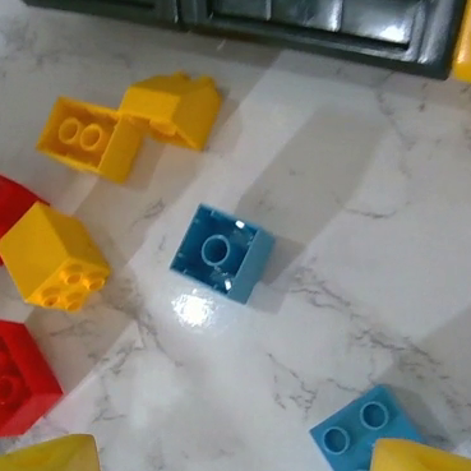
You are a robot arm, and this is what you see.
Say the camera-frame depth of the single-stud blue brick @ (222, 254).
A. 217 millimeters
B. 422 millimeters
A

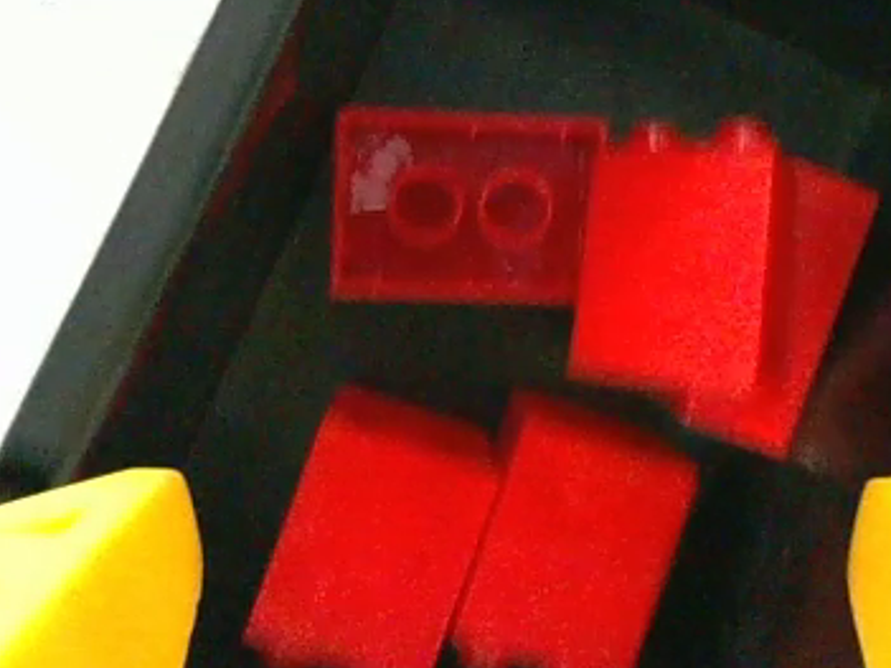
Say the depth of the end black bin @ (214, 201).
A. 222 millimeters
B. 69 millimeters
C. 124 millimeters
C

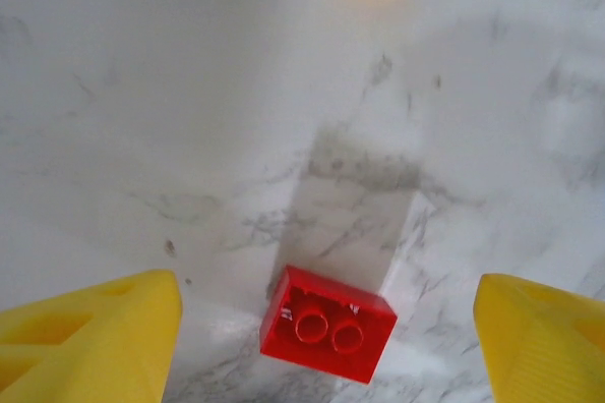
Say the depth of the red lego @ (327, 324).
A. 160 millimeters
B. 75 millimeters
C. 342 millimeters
A

